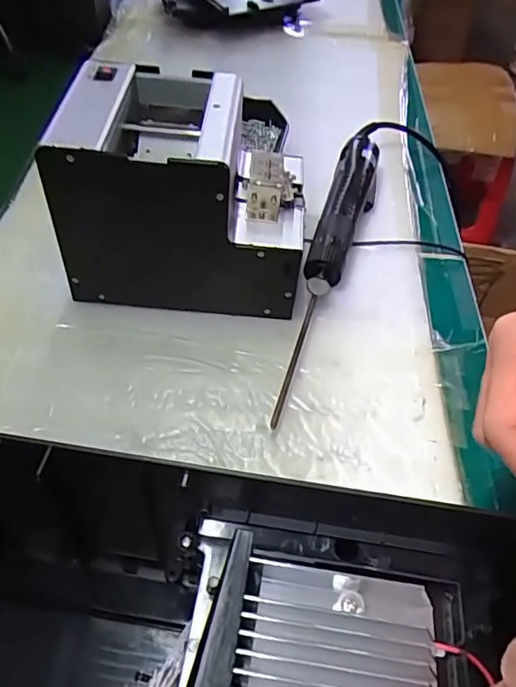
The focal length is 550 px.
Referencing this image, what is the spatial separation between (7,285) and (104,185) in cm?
15.8

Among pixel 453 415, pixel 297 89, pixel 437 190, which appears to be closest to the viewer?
pixel 453 415

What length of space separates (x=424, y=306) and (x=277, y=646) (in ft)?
1.07

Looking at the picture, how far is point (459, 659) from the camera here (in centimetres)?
21.3

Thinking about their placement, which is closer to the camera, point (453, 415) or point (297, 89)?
point (453, 415)

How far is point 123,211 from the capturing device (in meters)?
0.38

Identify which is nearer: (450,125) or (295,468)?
(295,468)

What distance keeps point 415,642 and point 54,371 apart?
30.6cm

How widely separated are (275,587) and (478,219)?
148.1 cm

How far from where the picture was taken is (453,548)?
0.781 ft

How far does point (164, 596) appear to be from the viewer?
30.0 cm

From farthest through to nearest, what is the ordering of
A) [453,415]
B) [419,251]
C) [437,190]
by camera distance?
[437,190], [419,251], [453,415]

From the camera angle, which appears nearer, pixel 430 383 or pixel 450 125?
pixel 430 383

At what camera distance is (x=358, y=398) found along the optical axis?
40.9 centimetres

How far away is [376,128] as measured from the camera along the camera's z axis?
60.3 centimetres

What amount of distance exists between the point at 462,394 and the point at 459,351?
0.145 ft

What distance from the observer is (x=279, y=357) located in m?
0.43

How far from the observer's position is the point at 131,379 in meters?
0.41

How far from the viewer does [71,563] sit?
29.9 cm

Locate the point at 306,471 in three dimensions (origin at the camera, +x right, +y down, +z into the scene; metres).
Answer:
(0.032, 0.085, 0.368)

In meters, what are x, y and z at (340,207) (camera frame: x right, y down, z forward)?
(0.074, -0.121, 0.495)

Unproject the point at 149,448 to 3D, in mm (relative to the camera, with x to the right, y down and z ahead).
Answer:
(-73, 71, 373)

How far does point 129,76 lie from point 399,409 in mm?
319
